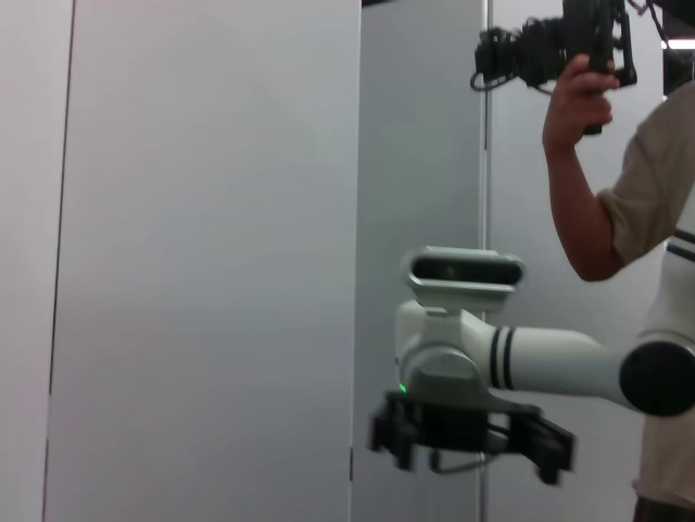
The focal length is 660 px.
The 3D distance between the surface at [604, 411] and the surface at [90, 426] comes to 97 cm.
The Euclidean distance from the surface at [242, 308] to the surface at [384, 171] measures 70 cm.
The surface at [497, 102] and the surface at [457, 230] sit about 28 cm from each other.
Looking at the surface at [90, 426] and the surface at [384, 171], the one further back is the surface at [384, 171].
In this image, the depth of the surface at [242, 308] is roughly 86 cm.
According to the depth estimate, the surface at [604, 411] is 133 cm from the camera.
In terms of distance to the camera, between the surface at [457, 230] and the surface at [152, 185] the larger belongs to the surface at [457, 230].
